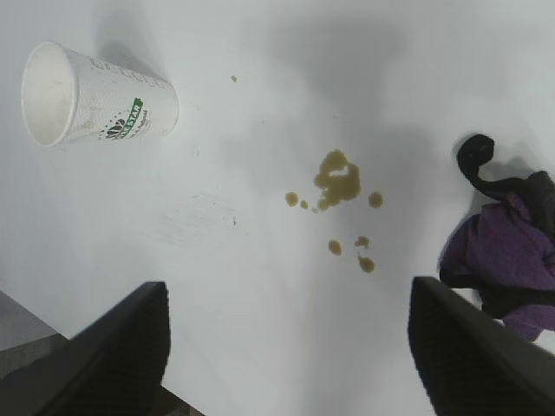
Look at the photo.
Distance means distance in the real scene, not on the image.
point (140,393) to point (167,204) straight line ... 360 mm.
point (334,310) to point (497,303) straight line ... 127 mm.
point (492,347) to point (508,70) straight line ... 231 mm.
